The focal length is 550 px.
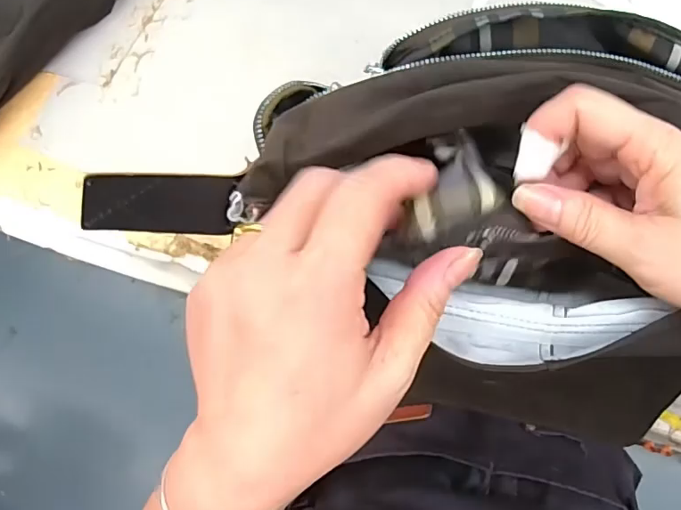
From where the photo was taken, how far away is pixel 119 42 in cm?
41.6

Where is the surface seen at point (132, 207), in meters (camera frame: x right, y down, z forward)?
(-0.074, -0.019, 0.187)

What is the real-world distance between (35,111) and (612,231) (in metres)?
0.44

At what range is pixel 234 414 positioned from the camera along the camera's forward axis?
0.18 meters

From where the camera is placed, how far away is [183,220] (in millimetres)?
198

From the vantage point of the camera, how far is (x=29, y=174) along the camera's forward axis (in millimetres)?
401

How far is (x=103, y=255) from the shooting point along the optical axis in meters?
0.41

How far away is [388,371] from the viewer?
0.618 feet

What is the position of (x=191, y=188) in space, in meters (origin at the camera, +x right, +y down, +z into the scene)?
(-0.054, -0.025, 0.196)

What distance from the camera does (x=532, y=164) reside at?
21.0 cm

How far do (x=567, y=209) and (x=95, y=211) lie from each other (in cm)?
17.6

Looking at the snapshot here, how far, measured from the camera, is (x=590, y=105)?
0.19m

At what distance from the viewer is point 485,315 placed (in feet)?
0.80

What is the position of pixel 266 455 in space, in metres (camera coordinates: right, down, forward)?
(-0.026, 0.067, 0.177)
